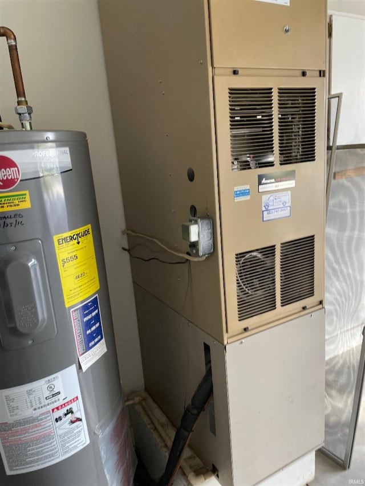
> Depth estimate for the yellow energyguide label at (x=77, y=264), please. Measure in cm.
126
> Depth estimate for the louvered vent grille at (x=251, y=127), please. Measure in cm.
128
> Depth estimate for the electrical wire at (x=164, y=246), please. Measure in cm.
153
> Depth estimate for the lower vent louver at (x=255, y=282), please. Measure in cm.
137
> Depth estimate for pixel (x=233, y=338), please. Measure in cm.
135
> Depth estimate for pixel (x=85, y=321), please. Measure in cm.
129
